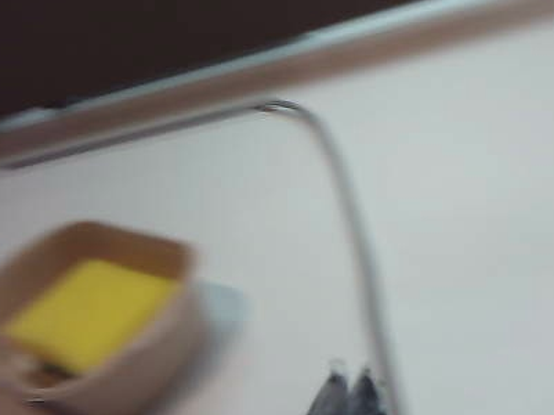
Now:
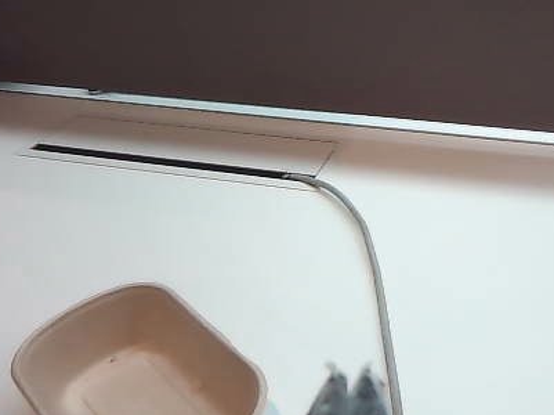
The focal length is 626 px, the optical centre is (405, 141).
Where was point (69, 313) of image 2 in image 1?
[7, 263]
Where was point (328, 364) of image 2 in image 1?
[285, 240]
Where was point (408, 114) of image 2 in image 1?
[351, 13]
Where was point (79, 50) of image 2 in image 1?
[29, 66]
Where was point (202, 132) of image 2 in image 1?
[163, 104]
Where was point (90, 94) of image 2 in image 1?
[61, 112]
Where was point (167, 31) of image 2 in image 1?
[96, 13]
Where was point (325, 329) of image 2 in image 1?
[282, 214]
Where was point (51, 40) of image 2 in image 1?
[2, 66]
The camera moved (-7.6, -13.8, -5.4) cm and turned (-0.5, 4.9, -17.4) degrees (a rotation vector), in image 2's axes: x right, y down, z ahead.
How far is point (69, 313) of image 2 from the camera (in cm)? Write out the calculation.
Same point in image 1: (7, 263)
Lens distortion: small
Corrected for the turn = (7, 263) rotated by (0.5, -4.9, 17.4) degrees = (-91, 124)
Parallax in y = 124 - 313 = -189 px
Pixels from centre = 124 - 141 = -17 px
Depth = (focal length × move down - pixels from centre × move ahead) / parallax = (626 × (-13.8) - (-17) × (-5.4)) / (-189) = (-8638.8 - 91.8) / (-189) = -8730.6 / (-189) = 46.2 cm
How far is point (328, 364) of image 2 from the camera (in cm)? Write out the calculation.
Same point in image 1: (285, 240)
Lens distortion: small
Corrected for the turn = (285, 240) rotated by (0.5, -4.9, 17.4) degrees = (205, 187)
Parallax in y = 187 - 364 = -177 px
Pixels from centre = 187 - 141 = 46 px
Depth = (focal length × move down - pixels from centre × move ahead) / parallax = (626 × (-13.8) - 46 × (-5.4)) / (-177) = (-8638.8 - (-248.4)) / (-177) = -8390.4 / (-177) = 47.4 cm
